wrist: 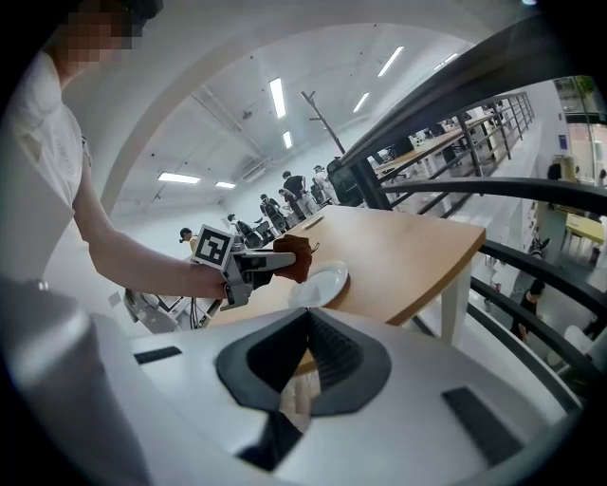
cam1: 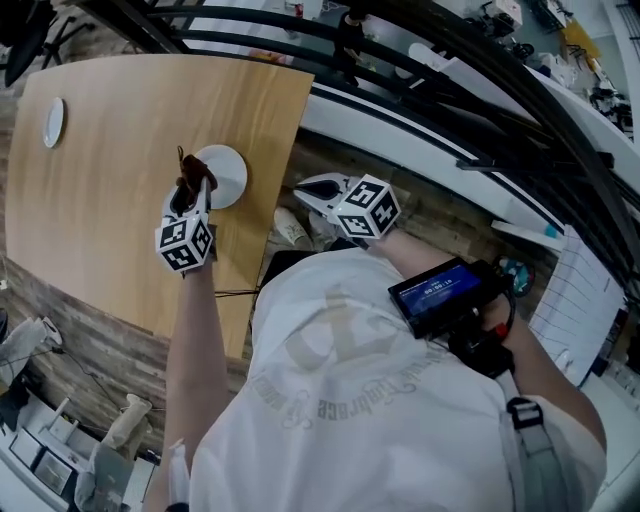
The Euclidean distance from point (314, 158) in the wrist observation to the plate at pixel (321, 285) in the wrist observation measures 194.2 in.
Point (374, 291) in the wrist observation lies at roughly 8.1 in from the camera.
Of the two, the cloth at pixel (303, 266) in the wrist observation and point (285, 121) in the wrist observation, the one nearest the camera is the cloth at pixel (303, 266) in the wrist observation.
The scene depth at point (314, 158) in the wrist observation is 171.1 in.
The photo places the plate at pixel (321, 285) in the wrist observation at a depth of 11.6 in.
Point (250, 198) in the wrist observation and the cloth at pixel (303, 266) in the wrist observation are 197.4 in apart.
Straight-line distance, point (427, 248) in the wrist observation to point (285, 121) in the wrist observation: 182.3 in.
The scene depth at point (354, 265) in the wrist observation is 11.7 in.
